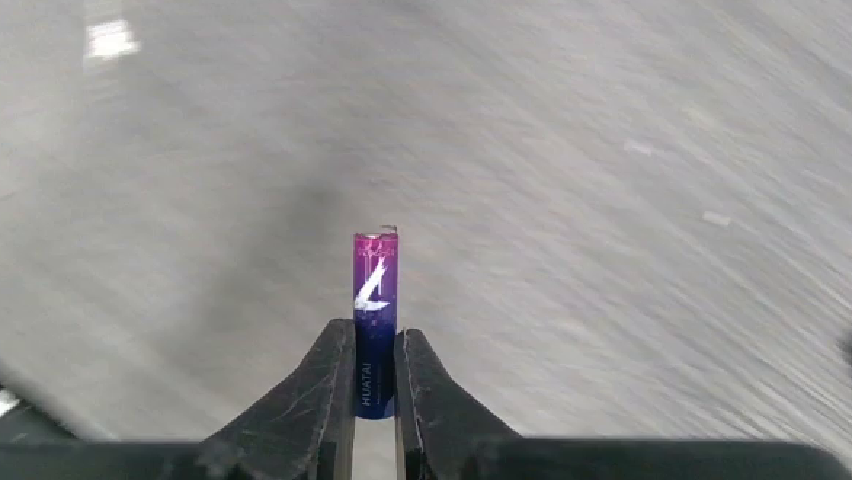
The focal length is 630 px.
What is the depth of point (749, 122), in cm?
20.2
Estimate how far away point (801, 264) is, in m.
0.20
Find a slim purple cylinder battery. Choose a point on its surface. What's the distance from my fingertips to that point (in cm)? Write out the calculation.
Where the fingertips would meet: pixel (375, 344), depth ~ 14.9 cm
Slim purple cylinder battery: pixel (374, 245), depth ~ 13.5 cm
Forward = object depth - fingertip depth = 13.5 - 14.9 = -1.4 cm
Right of the fingertips ~ 0.0 cm
Down from the fingertips ~ -2.3 cm
Straight-line distance = sqrt(forward**2 + right**2 + down**2) = sqrt((-1.4)**2 + 0.0**2 + (-2.3)**2) = 2.7 cm
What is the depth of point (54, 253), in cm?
19.0
